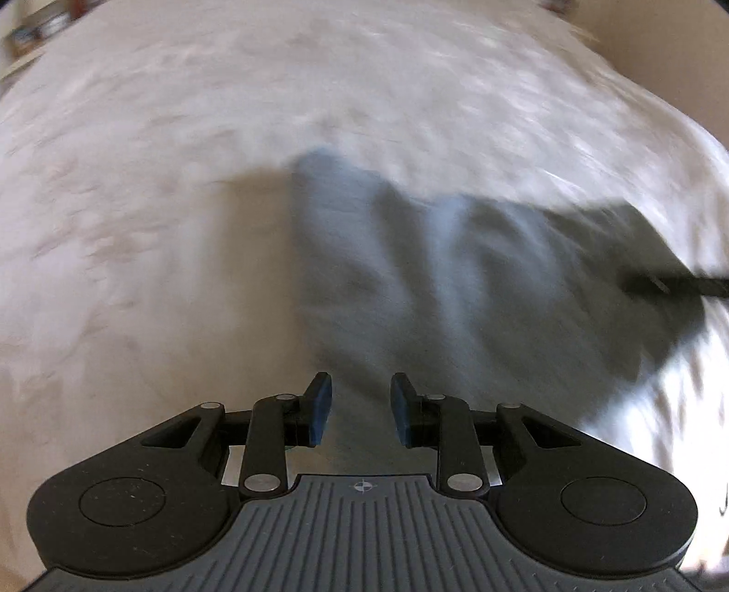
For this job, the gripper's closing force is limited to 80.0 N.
Query: So how far away from us is the spot at column 269, row 571 in this picture in mm? Answer in a sentence.
Result: It's roughly 39 millimeters from the lens.
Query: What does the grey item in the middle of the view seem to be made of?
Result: It seems to be made of soft fabric.
Query: How far does the spot at column 406, row 73 sit from the spot at column 269, row 571 in mm? Tell me briefly.
Result: Approximately 484 millimeters.
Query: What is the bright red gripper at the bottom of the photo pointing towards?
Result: The gripper is black, not red; it points towards the grey cloth.
Query: Tell me the distance between the bedspread at column 158, row 203 and the pants at column 411, row 272. (Unit: mm) Tell me briefly.
Result: Around 211 millimeters, point to point.
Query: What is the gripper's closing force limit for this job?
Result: 80.0 N
Query: What's the camera depth reading for the bedspread at column 158, row 203 in mm? Answer in a sentence.
Result: The depth is 242 millimeters.
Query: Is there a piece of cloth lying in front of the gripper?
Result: Yes, a piece of cloth is lying in front of it.
